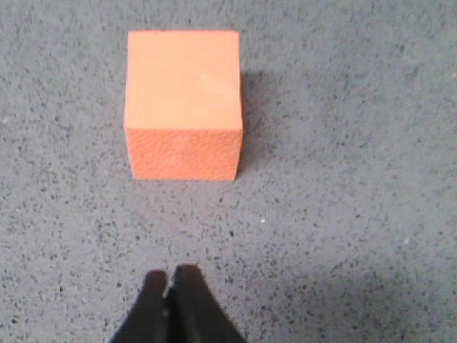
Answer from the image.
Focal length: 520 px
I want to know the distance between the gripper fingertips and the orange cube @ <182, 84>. 16.3 cm
